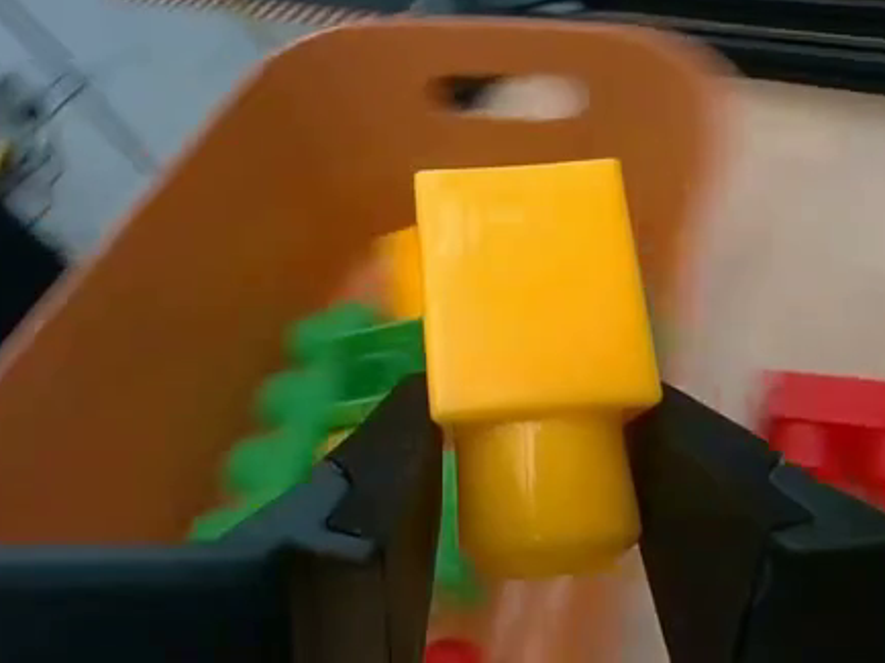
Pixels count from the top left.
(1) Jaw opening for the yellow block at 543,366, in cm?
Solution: approximately 3.0 cm
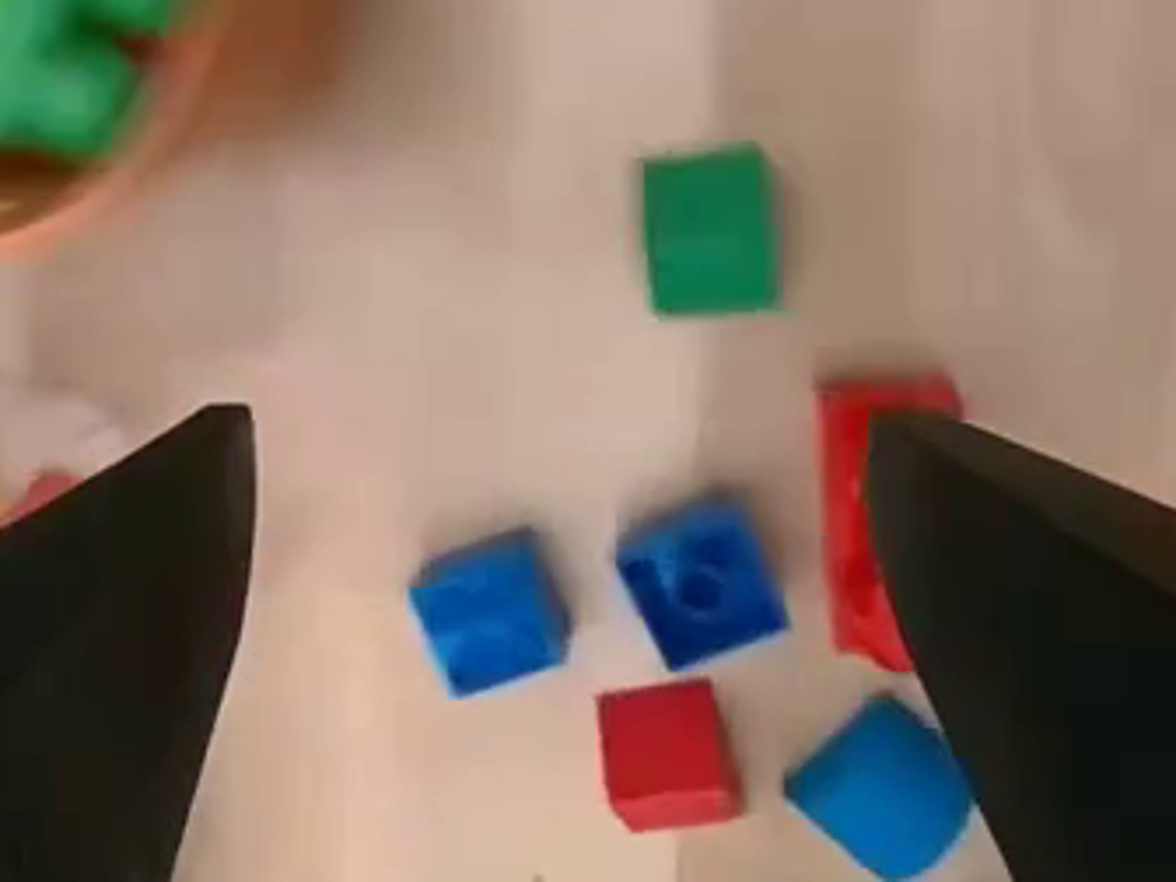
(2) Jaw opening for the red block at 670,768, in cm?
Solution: approximately 3.2 cm
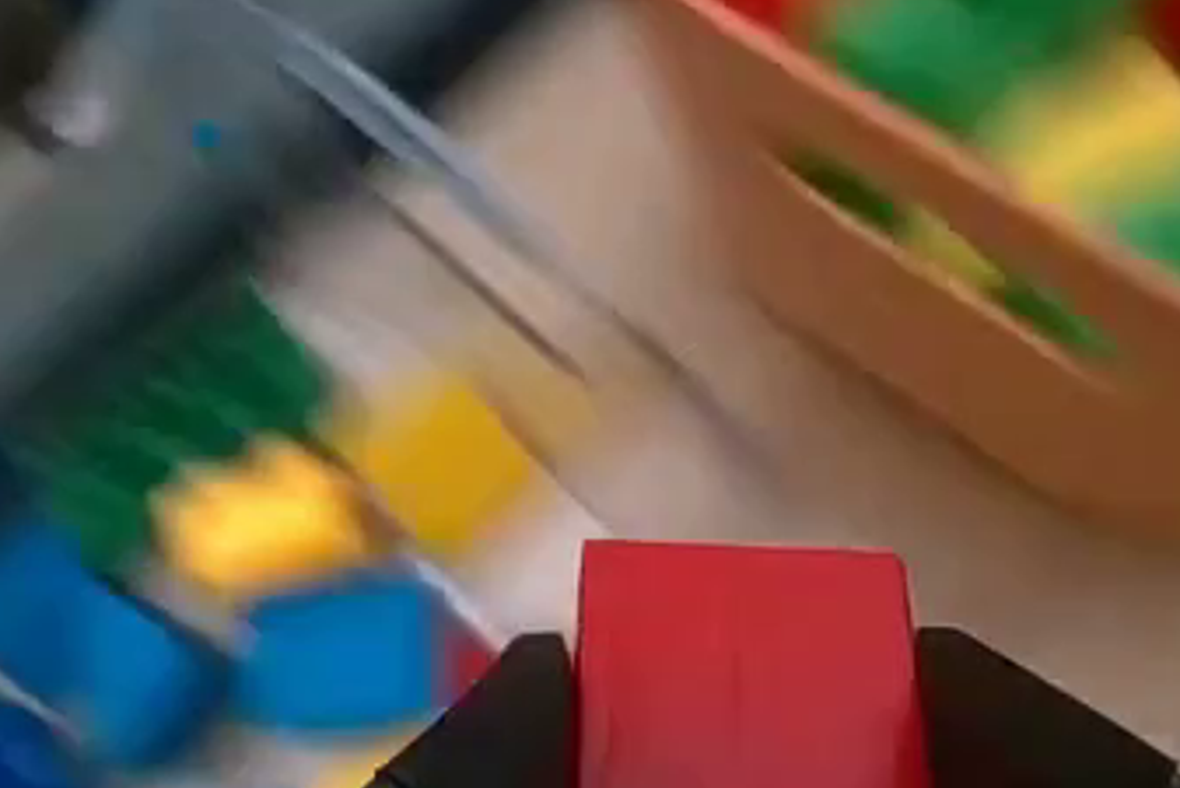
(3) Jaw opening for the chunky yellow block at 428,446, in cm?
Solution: approximately 3.1 cm
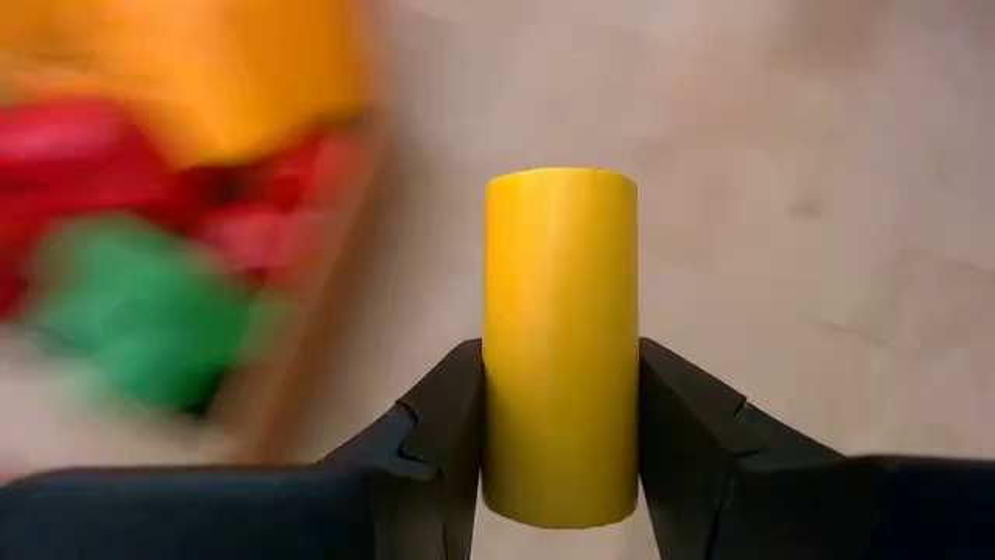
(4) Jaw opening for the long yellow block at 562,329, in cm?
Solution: approximately 2.6 cm
